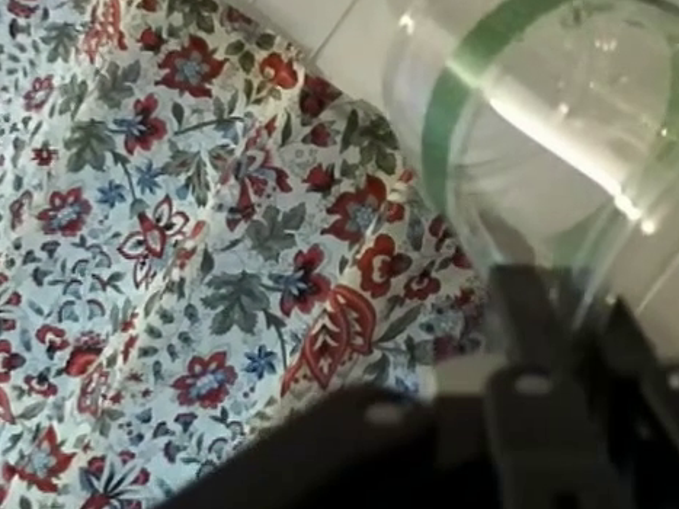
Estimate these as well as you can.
[INFO] the spot at pixel (76,409) or the spot at pixel (463,311) in front: The spot at pixel (463,311).
[INFO] the spot at pixel (431,431) or the spot at pixel (83,137) in front: The spot at pixel (431,431).
[INFO] the spot at pixel (138,247) or the spot at pixel (420,293) in front: The spot at pixel (420,293).
[INFO] measured depth of the spot at pixel (102,69): 76.4 cm.
[INFO] the spot at pixel (431,431) → the spot at pixel (420,293) length: 39.7 cm.
